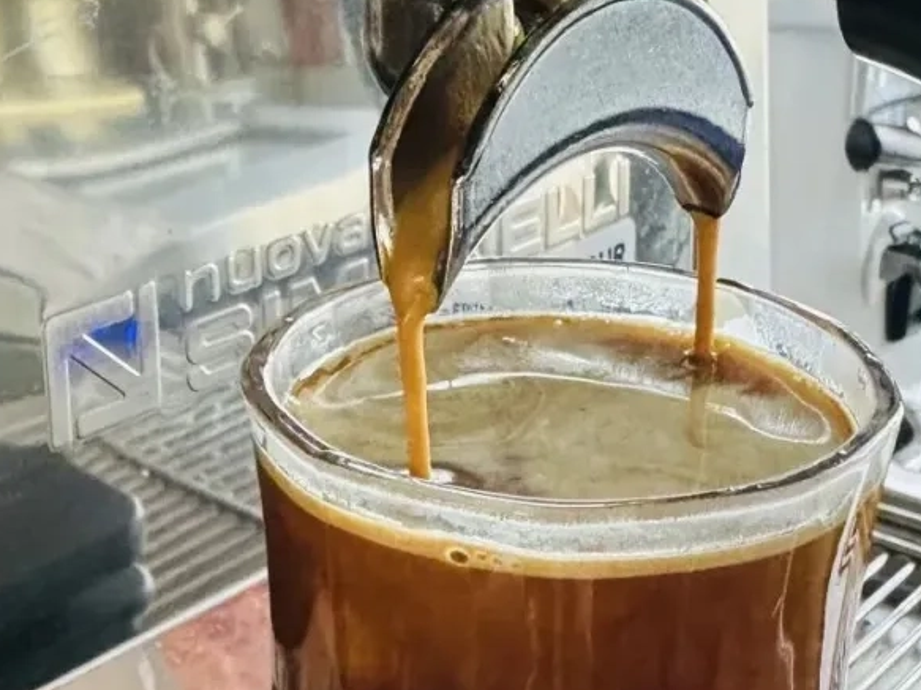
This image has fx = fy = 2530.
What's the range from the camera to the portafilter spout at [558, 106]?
About 27.1 centimetres
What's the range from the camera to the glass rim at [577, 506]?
About 28.0 centimetres
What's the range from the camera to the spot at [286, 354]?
About 31.9 centimetres
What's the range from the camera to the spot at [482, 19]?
About 26.9 centimetres
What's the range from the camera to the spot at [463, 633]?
About 29.4 centimetres
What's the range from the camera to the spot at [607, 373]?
About 33.2 centimetres
